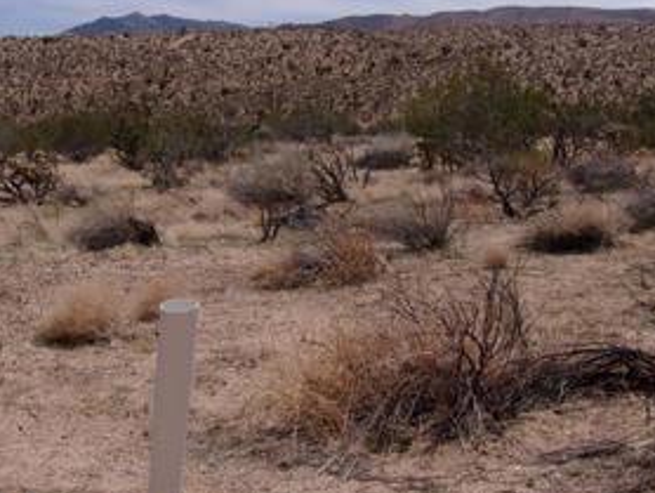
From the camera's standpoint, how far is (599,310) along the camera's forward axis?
11.1m

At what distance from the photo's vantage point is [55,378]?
9.73 meters

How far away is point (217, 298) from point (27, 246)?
5.89 m

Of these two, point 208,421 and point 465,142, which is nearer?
point 208,421

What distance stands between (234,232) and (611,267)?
7.12 m

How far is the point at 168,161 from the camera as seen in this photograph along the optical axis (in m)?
27.4

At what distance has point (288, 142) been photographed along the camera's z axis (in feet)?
114

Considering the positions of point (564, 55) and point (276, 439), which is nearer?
point (276, 439)

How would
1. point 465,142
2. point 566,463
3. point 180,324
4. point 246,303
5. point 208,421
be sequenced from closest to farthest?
1. point 180,324
2. point 566,463
3. point 208,421
4. point 246,303
5. point 465,142

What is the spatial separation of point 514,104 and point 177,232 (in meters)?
7.78

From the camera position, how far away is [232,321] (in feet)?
38.0

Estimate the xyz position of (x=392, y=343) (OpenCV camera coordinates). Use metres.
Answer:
(0.46, 0.69, 8.10)

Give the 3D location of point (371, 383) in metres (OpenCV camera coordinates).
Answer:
(0.30, 0.93, 7.74)

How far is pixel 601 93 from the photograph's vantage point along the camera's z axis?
49.1 meters

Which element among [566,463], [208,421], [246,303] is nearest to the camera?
[566,463]

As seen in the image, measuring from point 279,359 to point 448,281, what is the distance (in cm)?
408

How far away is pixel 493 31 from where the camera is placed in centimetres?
7043

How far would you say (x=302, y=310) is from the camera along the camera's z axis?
11941 mm

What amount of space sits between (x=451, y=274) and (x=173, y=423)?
8.91 metres

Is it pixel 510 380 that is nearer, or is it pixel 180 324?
pixel 180 324

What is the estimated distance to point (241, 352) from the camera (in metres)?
10.3

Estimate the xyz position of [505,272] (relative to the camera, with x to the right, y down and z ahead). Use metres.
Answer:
(2.07, 0.30, 13.21)

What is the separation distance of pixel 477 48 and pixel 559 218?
48920 mm
